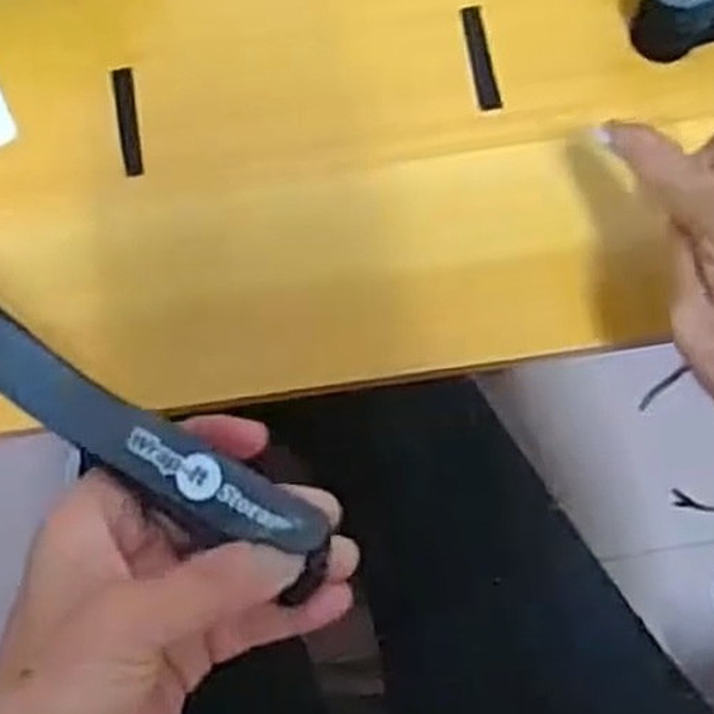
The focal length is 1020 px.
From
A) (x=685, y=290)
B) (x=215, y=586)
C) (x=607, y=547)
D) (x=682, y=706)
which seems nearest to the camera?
(x=215, y=586)

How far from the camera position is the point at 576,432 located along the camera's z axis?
0.920 meters

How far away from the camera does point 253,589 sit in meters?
0.285

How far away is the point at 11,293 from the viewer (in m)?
0.416

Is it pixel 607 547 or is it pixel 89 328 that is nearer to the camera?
pixel 89 328

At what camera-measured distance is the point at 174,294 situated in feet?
1.437

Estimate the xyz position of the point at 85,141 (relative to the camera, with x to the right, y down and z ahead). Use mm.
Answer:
(-122, -97, 447)

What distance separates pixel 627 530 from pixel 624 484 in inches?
1.54

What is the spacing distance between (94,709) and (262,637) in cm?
6.0

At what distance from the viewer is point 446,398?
0.536 m

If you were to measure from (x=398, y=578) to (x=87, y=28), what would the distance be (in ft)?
1.037

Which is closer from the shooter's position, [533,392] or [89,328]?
[89,328]

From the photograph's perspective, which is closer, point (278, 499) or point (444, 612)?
point (278, 499)

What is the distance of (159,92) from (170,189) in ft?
0.154

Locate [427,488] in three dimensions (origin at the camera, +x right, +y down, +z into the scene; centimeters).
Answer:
(3.6, 6.8, 54.2)

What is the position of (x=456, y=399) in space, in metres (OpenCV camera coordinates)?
(0.050, 0.022, 0.534)

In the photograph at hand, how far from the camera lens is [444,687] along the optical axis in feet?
1.735

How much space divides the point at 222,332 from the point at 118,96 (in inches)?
4.71

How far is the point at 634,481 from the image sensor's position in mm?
913

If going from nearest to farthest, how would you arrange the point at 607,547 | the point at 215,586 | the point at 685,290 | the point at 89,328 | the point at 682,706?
the point at 215,586 < the point at 685,290 < the point at 89,328 < the point at 682,706 < the point at 607,547

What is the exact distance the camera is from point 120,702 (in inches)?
10.56

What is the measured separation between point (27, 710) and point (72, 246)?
22.2 cm

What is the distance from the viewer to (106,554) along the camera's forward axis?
29.2 centimetres
